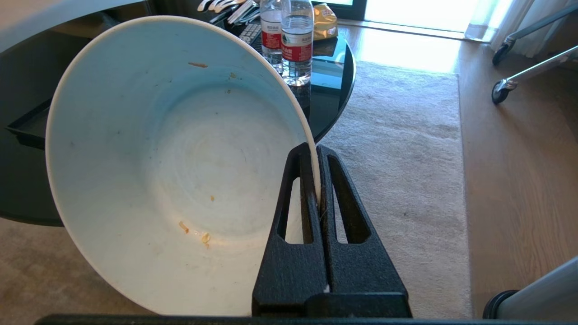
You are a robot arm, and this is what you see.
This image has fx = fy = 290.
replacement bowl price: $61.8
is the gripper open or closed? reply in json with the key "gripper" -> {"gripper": "closed"}
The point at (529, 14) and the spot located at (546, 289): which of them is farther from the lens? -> the point at (529, 14)
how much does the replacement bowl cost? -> $61.8
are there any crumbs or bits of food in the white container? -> yes, there are a few small orange-brown bits inside it.
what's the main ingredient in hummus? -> chickpeas
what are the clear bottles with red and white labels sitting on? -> a dark, glossy table
